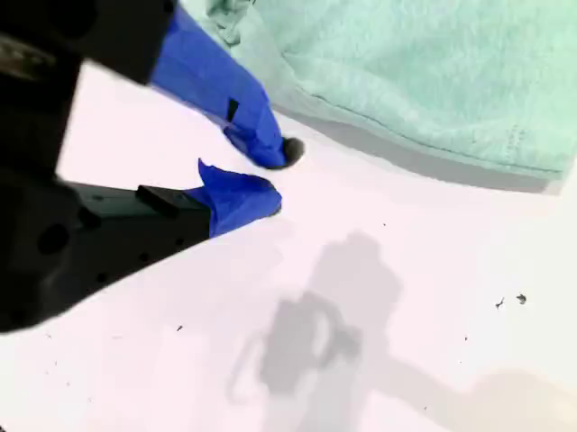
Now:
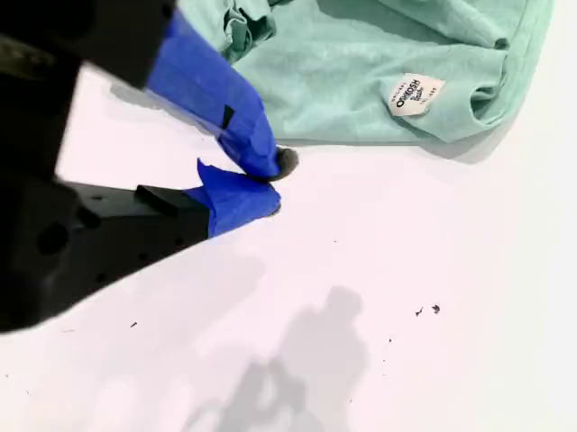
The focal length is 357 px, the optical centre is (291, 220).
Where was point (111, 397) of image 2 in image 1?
[165, 405]
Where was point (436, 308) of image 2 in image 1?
[522, 298]
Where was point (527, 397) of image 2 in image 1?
out of view
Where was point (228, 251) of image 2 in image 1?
[264, 246]
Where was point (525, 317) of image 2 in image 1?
out of view
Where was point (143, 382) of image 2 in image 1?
[195, 390]
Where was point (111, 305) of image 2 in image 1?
[150, 312]
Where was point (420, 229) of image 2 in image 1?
[492, 202]
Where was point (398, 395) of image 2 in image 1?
[481, 401]
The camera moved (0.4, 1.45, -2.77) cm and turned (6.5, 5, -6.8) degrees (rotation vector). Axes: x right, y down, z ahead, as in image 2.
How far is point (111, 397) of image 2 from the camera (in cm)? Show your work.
Same point in image 1: (165, 405)
Lens distortion: small
Without the rotation = (165, 405) rotated by (-6.5, -5, 6.8) degrees = (92, 448)
Disparity in y = 448 - 397 = 51 px
Pixels from centre = 448 - 220 = 228 px
Depth = (focal length * move down - pixels from centre * move ahead) / disparity = (357 * 1.45 - 228 * (-2.77)) / 51 = (517.65 - (-631.56)) / 51 = 1149.21 / 51 = 22.5 cm
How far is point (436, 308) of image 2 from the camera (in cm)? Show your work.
Same point in image 1: (522, 298)
Lens distortion: small
Without the rotation = (522, 298) rotated by (-6.5, -5, 6.8) degrees = (474, 362)
Disparity in y = 362 - 308 = 54 px
Pixels from centre = 362 - 220 = 142 px
Depth = (focal length * move down - pixels from centre * move ahead) / disparity = (357 * 1.45 - 142 * (-2.77)) / 54 = (517.65 - (-393.34)) / 54 = 910.99 / 54 = 16.9 cm
